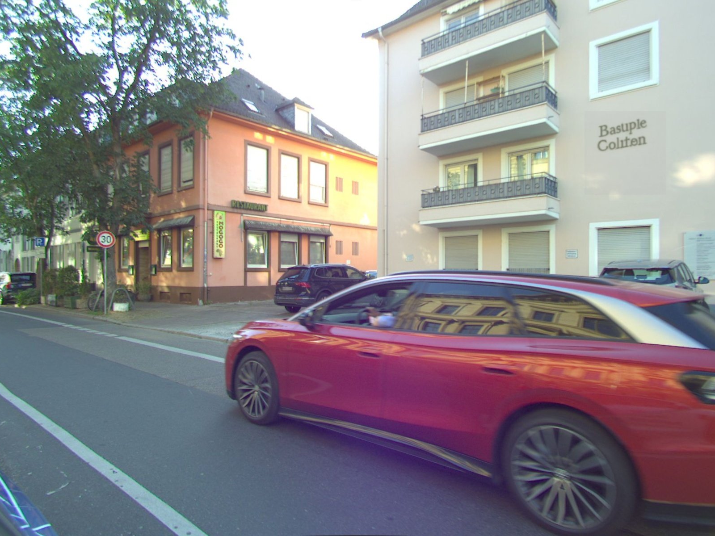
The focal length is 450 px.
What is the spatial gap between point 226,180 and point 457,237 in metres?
10.7

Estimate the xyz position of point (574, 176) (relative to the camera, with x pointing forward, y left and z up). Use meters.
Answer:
(13.59, -6.65, 2.73)

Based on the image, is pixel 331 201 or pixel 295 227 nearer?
pixel 295 227

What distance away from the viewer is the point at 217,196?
1978cm

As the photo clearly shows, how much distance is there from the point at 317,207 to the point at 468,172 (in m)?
10.2

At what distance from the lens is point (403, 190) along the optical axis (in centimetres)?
1786

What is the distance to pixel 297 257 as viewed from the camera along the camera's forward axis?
2334cm

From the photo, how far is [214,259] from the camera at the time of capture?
19.6 metres

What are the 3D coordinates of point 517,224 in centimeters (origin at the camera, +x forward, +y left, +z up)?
(1478, -532, 143)

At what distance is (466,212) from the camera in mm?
14637

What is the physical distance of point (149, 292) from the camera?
2206 centimetres

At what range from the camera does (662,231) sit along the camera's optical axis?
478 inches

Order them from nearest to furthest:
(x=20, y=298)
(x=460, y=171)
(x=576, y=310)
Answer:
1. (x=576, y=310)
2. (x=460, y=171)
3. (x=20, y=298)

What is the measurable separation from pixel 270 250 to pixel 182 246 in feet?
13.1

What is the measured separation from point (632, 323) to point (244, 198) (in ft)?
64.8

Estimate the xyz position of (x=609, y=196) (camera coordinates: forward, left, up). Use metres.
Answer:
(12.97, -7.35, 2.02)

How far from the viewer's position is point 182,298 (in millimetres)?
20192

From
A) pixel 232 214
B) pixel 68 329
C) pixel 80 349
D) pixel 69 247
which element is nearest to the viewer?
pixel 80 349

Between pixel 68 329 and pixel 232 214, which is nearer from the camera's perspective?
pixel 68 329

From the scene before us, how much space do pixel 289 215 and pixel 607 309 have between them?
68.6 ft

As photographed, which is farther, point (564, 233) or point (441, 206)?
point (441, 206)

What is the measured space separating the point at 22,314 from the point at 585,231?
70.4 ft

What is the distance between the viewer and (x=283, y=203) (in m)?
22.7
